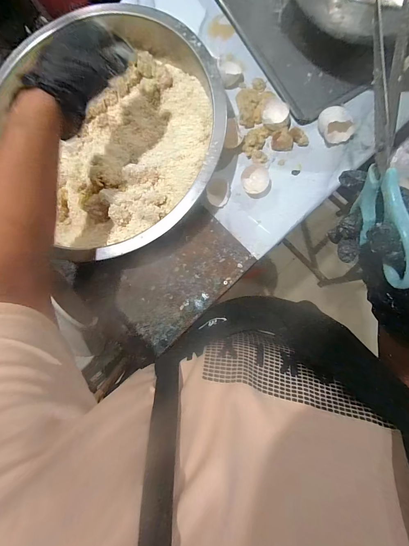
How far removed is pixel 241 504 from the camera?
0.504ft

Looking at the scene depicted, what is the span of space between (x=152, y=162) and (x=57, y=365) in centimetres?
28.7

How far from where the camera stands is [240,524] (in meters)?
0.146

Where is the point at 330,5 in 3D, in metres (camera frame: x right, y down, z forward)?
(0.165, -0.349, 0.342)

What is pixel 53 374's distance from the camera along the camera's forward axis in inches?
8.13

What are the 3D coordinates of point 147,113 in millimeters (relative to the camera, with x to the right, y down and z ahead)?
(-95, -267, 439)

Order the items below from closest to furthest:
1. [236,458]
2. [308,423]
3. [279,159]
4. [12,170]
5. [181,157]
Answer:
[236,458], [308,423], [12,170], [181,157], [279,159]

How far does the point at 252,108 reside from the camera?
408 mm

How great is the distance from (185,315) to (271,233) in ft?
0.592

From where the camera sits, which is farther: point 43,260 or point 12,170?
point 43,260

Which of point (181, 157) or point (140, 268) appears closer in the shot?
point (181, 157)

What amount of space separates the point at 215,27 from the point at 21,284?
507 mm

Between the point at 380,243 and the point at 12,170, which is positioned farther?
the point at 12,170

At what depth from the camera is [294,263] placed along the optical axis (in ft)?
4.038

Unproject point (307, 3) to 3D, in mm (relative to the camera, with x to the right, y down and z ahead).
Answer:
(139, -363, 354)

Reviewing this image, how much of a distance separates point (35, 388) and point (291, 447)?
0.187 m

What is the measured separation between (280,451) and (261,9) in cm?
60.2

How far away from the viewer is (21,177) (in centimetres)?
24.6

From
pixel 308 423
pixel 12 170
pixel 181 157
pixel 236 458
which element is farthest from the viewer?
pixel 181 157

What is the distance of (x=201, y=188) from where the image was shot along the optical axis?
0.342 meters

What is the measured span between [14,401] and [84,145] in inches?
16.00

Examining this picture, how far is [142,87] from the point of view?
0.442 meters

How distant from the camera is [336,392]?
0.711 feet
